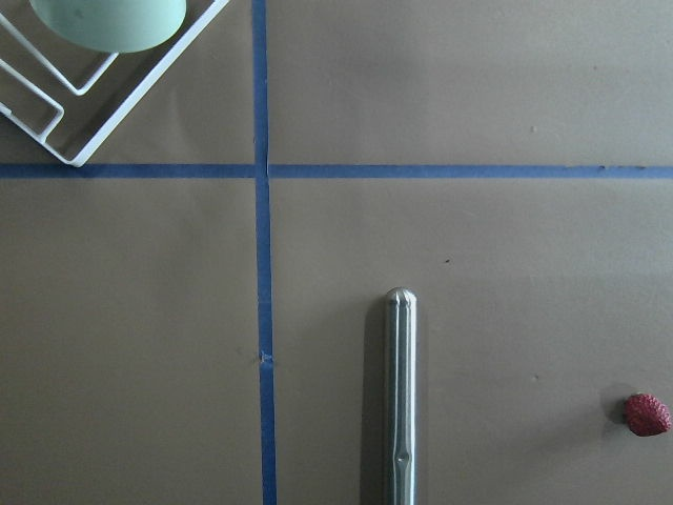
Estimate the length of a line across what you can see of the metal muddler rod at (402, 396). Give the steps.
Actual size: about 2.1 cm
Opposite edges: (386, 396), (415, 396)
Size in the image = 415 - 386 = 29 px
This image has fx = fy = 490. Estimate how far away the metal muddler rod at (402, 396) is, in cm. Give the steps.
Distance = focal length * actual size / size in the image = 490 * 2.1 / 29 = 35.5 cm
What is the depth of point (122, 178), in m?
0.333
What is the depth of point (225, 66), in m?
0.342
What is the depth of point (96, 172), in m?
0.331
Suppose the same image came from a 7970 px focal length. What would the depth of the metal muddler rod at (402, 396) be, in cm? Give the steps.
Distance = focal length * actual size / size in the image = 7970 * 2.1 / 29 = 577.1 cm
